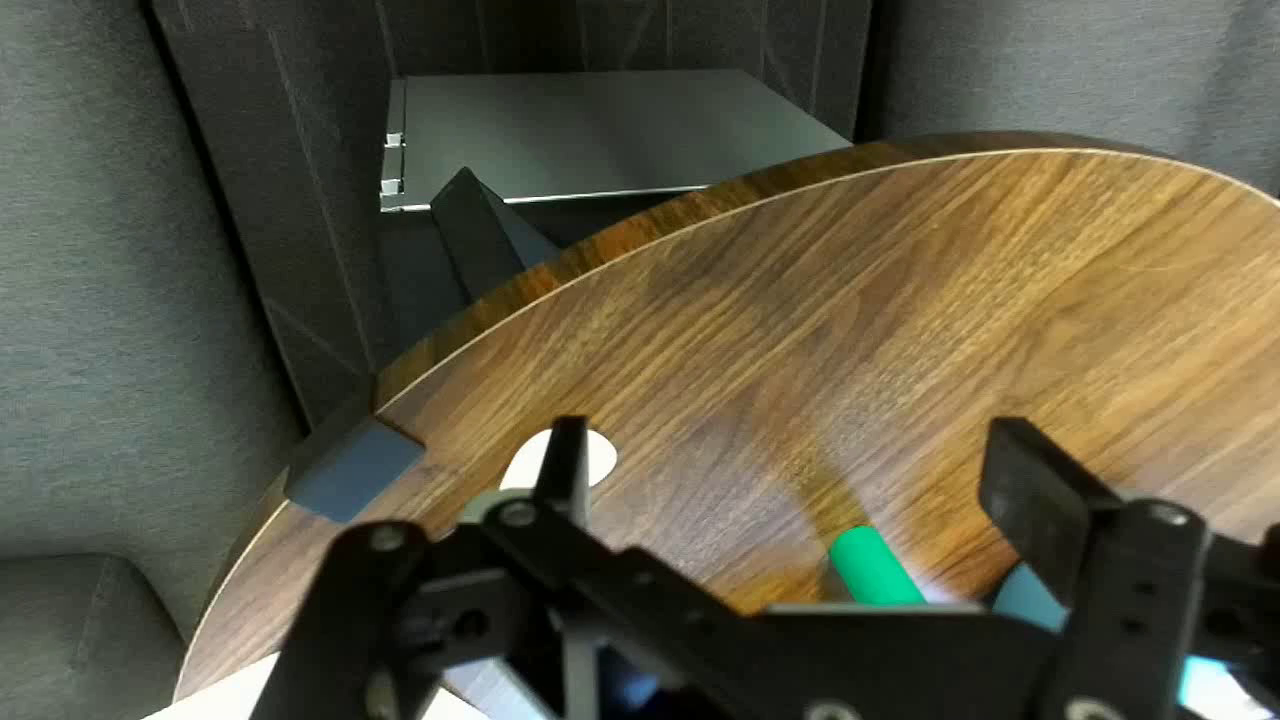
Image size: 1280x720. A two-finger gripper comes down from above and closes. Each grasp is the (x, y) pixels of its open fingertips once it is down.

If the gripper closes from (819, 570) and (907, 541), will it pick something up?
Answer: Yes

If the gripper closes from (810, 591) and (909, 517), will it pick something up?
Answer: Yes

